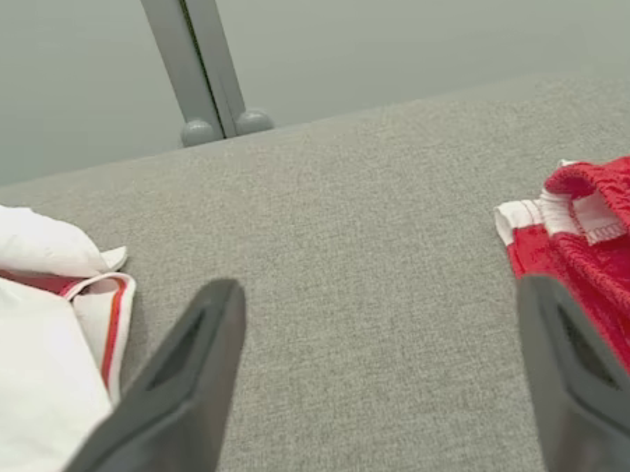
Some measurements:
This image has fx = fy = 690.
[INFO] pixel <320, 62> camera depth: 77.3 centimeters.
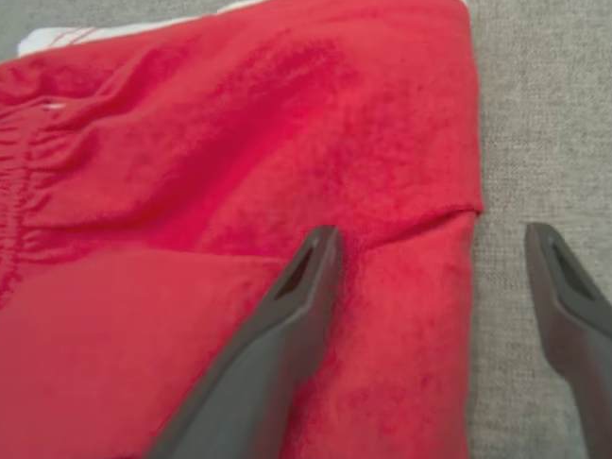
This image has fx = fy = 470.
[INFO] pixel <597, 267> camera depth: 9.9 centimeters.
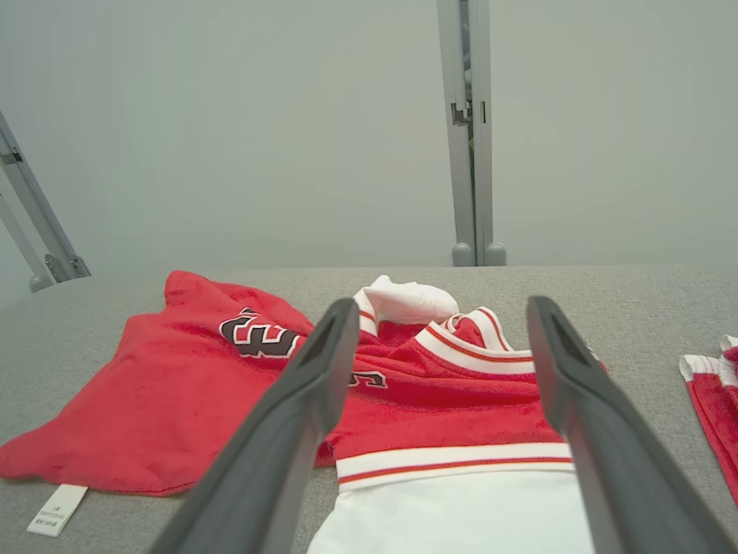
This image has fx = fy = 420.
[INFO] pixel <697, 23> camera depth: 53.7 centimeters.
